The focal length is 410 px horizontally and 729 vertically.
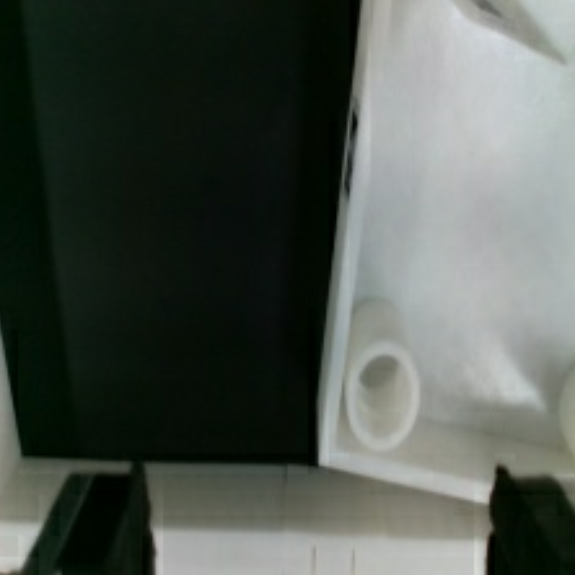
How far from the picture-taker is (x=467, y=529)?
0.686 feet

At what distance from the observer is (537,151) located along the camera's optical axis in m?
0.18

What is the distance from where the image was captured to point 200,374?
22.0 cm

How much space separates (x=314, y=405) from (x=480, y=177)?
10.4 centimetres

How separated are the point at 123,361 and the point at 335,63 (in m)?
0.14

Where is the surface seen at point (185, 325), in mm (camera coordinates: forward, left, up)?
(213, 53, -11)

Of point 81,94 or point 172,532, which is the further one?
point 172,532

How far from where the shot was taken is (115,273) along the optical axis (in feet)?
0.68

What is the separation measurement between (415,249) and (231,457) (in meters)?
0.12

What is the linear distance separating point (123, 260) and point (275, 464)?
10.3cm

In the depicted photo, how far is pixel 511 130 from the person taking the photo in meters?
0.18

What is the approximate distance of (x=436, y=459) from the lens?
204 mm

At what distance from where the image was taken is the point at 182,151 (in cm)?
19.1

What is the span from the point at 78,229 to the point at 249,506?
0.382 ft

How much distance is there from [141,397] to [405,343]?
0.14 meters

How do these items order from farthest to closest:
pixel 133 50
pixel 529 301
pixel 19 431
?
1. pixel 19 431
2. pixel 529 301
3. pixel 133 50

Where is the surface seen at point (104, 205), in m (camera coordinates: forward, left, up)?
(0.199, 0.088, 0.022)

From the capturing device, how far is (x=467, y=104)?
181 mm

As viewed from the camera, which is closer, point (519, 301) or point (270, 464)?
point (519, 301)

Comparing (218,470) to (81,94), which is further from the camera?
(218,470)

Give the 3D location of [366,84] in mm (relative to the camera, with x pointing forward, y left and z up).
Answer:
(154, -30, 43)

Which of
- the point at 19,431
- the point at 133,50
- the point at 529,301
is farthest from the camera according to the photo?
the point at 19,431

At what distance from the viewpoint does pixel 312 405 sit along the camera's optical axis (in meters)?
0.22
